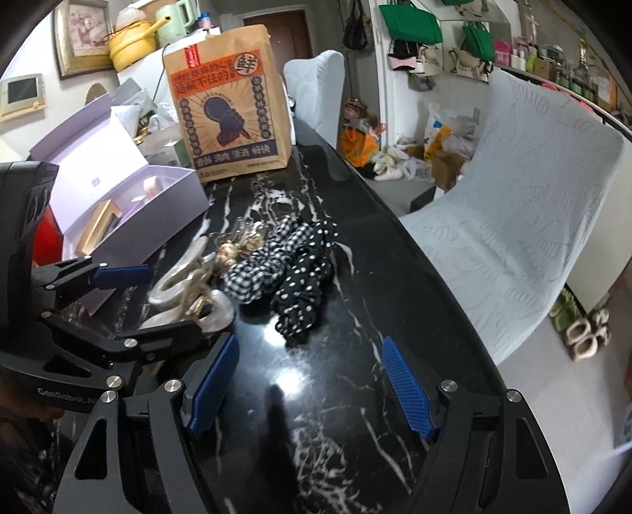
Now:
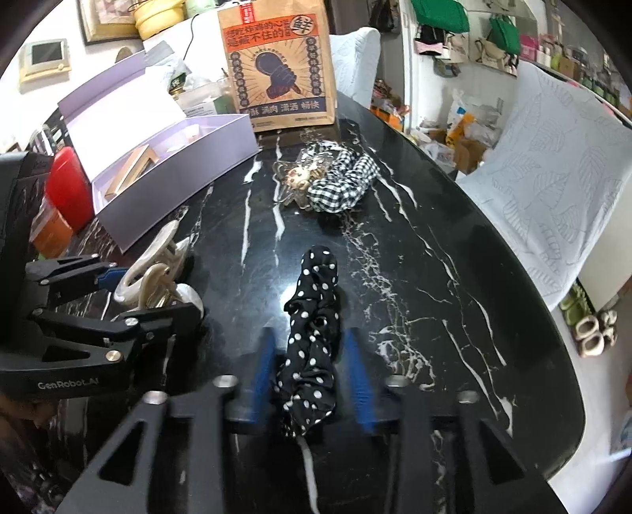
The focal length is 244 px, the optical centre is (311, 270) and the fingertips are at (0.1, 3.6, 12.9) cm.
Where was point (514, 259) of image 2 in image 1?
[460, 313]
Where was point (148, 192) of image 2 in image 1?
[110, 254]
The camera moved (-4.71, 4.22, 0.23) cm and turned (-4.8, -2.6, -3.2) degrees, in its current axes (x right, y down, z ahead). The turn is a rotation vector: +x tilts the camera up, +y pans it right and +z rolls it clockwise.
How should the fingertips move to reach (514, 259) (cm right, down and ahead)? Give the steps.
Same point in image 1: (460, 313)
Lens distortion: too large to triangulate
Estimated depth ≈ 14.3 cm
Right of the camera ≈ 16.1 cm
Down from the camera ≈ -0.9 cm
From the fingertips = (right, down, depth) - fingertips = (16.1, -0.9, 14.3) - (0.1, 3.6, 12.9) = (16.0, -4.5, 1.4) cm
Would the fingertips close on that exact spot? no
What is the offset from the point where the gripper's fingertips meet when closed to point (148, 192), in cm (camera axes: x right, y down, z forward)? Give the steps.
Same point in image 1: (110, 254)
Lens distortion: too large to triangulate
Estimated depth ≈ 21.1 cm
Right of the camera ≈ -17.6 cm
Down from the camera ≈ -8.4 cm
From the fingertips = (right, down, depth) - fingertips = (-17.6, -8.4, 21.1) - (0.1, 3.6, 12.9) = (-17.7, -12.0, 8.2) cm
Would the fingertips close on that exact spot? no
